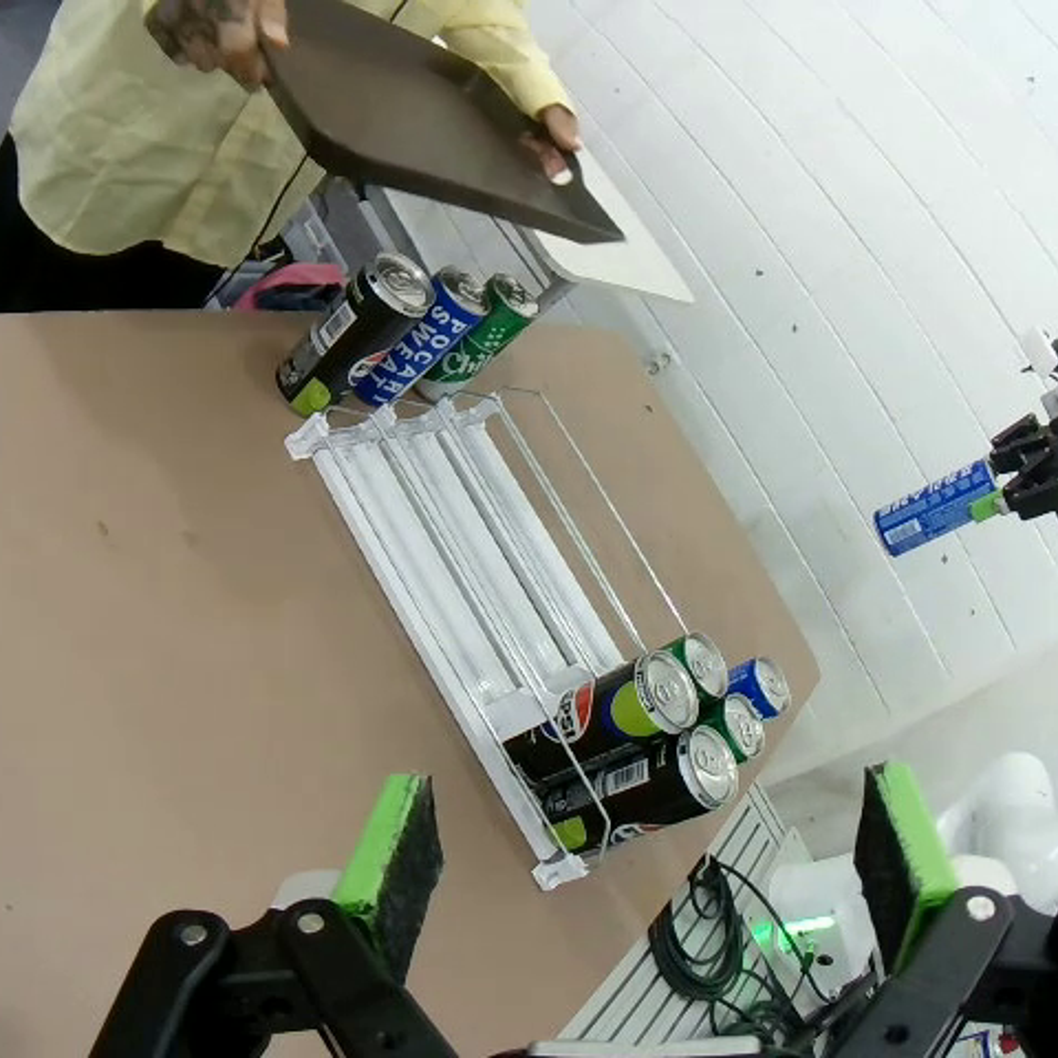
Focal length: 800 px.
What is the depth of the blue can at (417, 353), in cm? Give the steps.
True size ≈ 12.5 cm
Edges: (379, 405), (472, 278)
Size in the image = √((472 − 379)² + (405 − 278)²) = 157 px
Distance from the camera = focal length × true size / size in the image = 800 × 12.5 / 157 = 63.7 cm
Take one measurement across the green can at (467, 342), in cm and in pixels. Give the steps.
True size ≈ 13.4 cm
Edges: (419, 391), (524, 286)
Size in the image = √((524 − 419)² + (391 − 286)²) = 148 px
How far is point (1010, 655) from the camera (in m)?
1.699
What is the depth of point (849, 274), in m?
1.771
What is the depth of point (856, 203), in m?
1.725
